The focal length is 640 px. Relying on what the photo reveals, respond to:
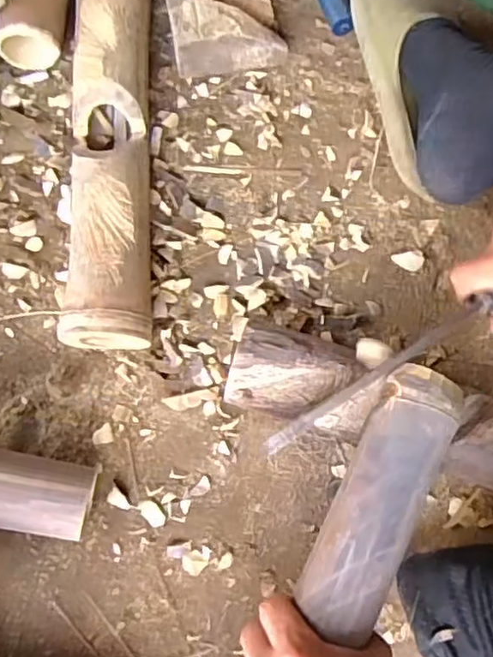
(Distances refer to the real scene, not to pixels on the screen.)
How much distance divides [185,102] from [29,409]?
12.77 inches

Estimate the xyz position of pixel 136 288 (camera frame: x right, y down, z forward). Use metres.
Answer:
(-0.090, -0.034, 0.523)

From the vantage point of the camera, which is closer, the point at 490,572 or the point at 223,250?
the point at 490,572

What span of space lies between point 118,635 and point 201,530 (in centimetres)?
9.8

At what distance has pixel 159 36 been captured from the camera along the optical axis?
2.088ft

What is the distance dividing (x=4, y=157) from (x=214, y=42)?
0.225 meters

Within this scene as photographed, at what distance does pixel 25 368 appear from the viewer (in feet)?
1.822

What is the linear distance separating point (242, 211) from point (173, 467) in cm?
23.6

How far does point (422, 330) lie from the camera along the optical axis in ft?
1.847

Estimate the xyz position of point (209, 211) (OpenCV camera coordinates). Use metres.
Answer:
(-0.034, -0.109, 0.587)

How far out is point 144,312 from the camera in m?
0.522

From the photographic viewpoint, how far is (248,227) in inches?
22.87

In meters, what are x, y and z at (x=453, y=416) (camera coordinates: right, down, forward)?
(0.143, 0.060, 0.443)

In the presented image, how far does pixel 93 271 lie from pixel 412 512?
11.89 inches

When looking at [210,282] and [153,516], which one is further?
[210,282]

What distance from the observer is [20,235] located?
0.583 m

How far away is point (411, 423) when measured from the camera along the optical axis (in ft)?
1.440

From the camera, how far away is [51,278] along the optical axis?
0.573 meters

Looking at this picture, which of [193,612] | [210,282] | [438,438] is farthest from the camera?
[210,282]

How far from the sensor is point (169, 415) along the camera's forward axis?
53.7 cm

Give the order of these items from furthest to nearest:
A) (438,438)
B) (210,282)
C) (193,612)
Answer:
(210,282)
(193,612)
(438,438)

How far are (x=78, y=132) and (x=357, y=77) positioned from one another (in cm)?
27.8

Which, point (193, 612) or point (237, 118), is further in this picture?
point (237, 118)
